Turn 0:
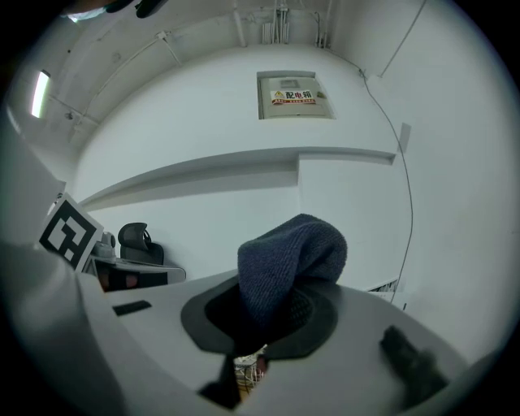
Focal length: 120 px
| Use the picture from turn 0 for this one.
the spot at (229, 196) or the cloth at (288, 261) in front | cloth at (288, 261) |
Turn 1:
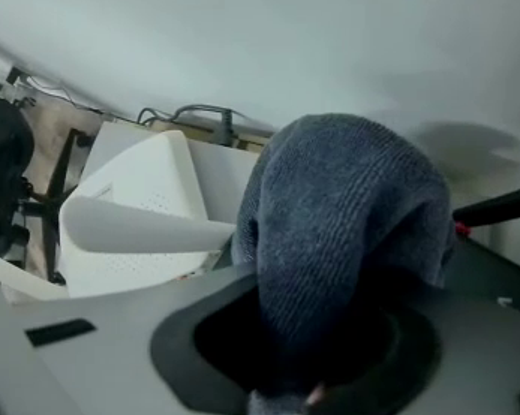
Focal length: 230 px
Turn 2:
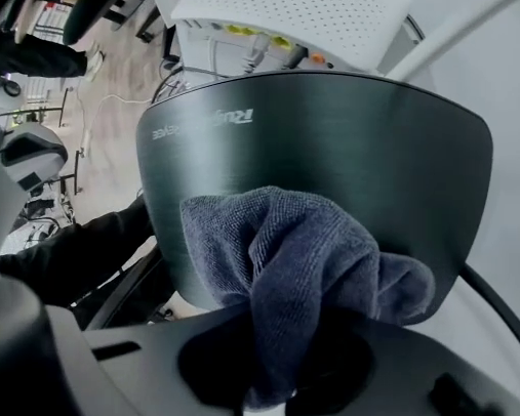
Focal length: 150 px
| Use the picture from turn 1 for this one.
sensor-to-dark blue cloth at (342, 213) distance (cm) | 6.5 |
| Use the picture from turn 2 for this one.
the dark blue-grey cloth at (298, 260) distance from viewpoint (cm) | 6.3 |
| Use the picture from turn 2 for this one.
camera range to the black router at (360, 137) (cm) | 6.4 |
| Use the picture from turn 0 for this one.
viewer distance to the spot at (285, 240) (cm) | 7.1 |
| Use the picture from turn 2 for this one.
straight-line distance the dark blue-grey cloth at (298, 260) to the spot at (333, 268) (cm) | 1.8 |
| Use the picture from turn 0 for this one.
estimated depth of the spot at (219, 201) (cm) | 72.8 |
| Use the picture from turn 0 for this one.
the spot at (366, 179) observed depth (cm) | 54.9 |
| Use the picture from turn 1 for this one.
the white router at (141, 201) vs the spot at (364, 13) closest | spot at (364, 13) |
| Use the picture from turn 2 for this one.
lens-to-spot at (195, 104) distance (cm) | 8.0 |
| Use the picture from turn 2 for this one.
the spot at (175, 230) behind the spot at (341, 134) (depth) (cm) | 4.4 |
